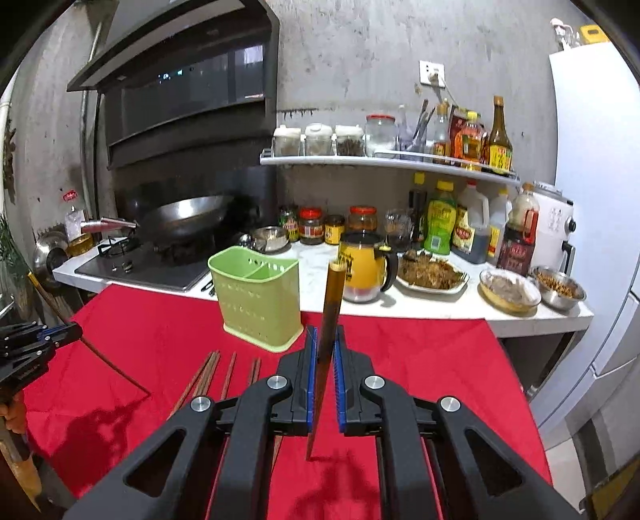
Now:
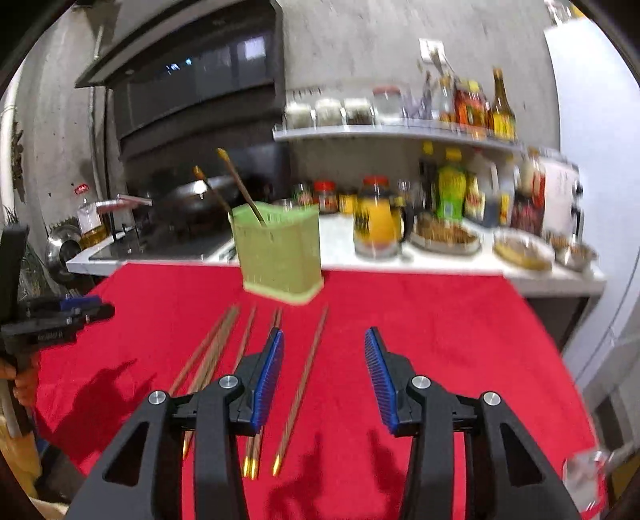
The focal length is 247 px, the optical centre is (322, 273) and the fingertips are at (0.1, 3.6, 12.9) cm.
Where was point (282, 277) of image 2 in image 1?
[260, 328]
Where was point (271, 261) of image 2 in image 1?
[250, 311]
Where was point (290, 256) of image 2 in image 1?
[268, 307]
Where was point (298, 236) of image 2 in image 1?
[276, 289]
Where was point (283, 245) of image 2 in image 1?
[261, 297]
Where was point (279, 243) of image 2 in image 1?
[257, 295]
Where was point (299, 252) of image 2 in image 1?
[277, 304]
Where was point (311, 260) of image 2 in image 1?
[289, 311]
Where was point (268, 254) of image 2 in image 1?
[247, 304]
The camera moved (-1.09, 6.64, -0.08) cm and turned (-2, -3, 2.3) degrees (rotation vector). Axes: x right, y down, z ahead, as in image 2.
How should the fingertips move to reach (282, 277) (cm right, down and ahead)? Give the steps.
In image 1: (260, 328)
Lens distortion: small
Corrected for the turn = (260, 328) rotated by (2, 3, -2.3) degrees = (276, 321)
Disparity in y = 321 − 277 = 44 px
Pixels from centre = 321 − 273 = 48 px
Depth = (focal length × move down − pixels from centre × move ahead) ÷ disparity = (247 × 6.64 − 48 × (-0.08)) ÷ 44 = (1640.08 − (-3.84)) ÷ 44 = 1643.92 ÷ 44 = 37.4 cm
Right of the camera = (x − centre x) × depth ÷ focal length = (282 − 322) × 37.4 ÷ 247 = -6.1 cm
Down from the camera = (y − centre y) × depth ÷ focal length = (277 − 273) × 37.4 ÷ 247 = 0.6 cm
From the fingertips = (right, down, depth) − fingertips = (-6.1, 0.6, 37.4) − (0.1, 3.6, 12.9) = (-6.2, -3.0, 24.5) cm
Would the fingertips close on that exact spot? no
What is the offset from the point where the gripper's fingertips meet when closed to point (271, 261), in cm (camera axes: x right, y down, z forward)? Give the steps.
In image 1: (250, 311)
Lens distortion: small
Corrected for the turn = (250, 311) rotated by (2, 3, -2.3) degrees = (266, 304)
Disparity in y = 304 − 261 = 43 px
Pixels from centre = 304 − 273 = 31 px
Depth = (focal length × move down − pixels from centre × move ahead) ÷ disparity = (247 × 6.64 − 31 × (-0.08)) ÷ 43 = (1640.08 − (-2.48)) ÷ 43 = 1642.56 ÷ 43 = 38.2 cm
Right of the camera = (x − centre x) × depth ÷ focal length = (271 − 322) × 38.2 ÷ 247 = -7.9 cm
Down from the camera = (y − centre y) × depth ÷ focal length = (261 − 273) × 38.2 ÷ 247 = -1.9 cm
From the fingertips = (right, down, depth) − fingertips = (-7.9, -1.9, 38.2) − (0.1, 3.6, 12.9) = (-8.0, -5.5, 25.3) cm
Would the fingertips close on that exact spot? no
